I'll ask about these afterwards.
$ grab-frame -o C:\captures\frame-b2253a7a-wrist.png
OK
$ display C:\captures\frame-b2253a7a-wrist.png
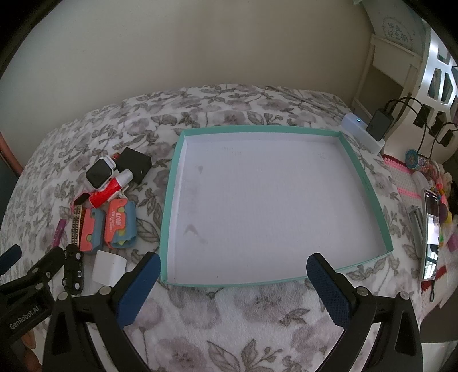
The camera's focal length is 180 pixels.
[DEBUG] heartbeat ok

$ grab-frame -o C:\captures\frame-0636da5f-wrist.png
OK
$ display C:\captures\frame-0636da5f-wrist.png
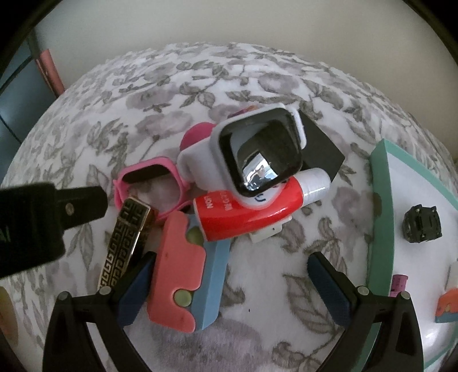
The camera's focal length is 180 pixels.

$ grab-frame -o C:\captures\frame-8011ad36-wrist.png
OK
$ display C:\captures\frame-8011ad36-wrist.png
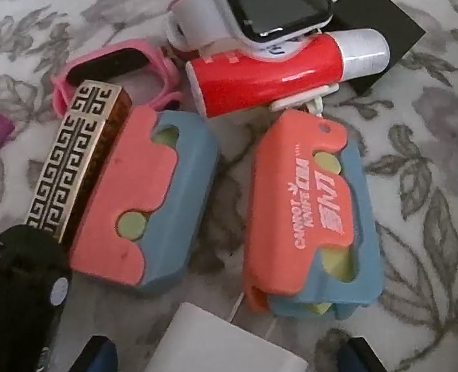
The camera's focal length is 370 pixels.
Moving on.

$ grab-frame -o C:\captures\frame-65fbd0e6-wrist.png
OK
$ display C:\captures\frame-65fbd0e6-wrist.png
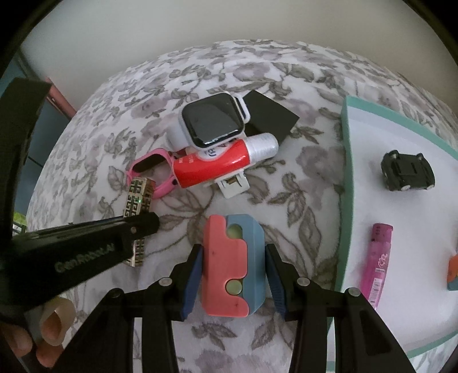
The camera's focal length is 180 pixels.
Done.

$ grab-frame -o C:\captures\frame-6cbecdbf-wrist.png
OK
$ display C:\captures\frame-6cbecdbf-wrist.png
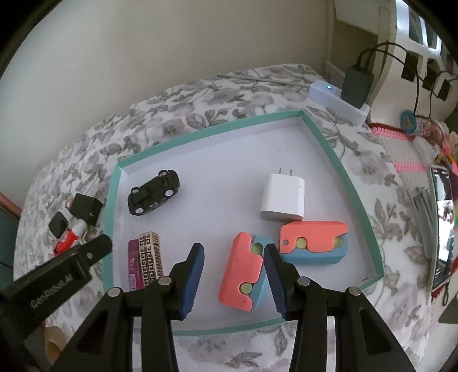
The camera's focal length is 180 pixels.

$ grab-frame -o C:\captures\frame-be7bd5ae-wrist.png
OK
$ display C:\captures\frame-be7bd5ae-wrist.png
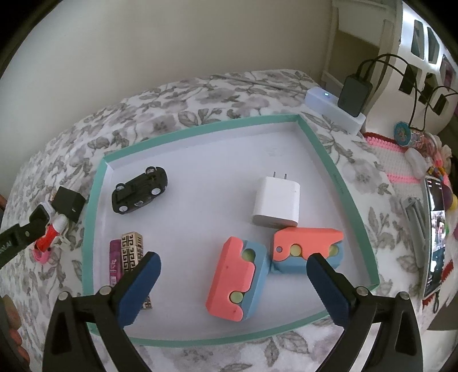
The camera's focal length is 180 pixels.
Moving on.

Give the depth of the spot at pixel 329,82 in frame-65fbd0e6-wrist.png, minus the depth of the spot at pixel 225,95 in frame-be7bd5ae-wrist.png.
-11.8 cm
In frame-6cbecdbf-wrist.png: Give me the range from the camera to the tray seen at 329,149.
18.0 cm
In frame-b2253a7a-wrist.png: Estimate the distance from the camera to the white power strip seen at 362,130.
28.6 cm
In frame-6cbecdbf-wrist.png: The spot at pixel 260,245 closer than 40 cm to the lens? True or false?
True
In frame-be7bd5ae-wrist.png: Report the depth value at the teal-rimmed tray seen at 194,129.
20.7 cm
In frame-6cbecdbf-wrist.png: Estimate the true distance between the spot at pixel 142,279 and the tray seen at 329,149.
26.1 cm
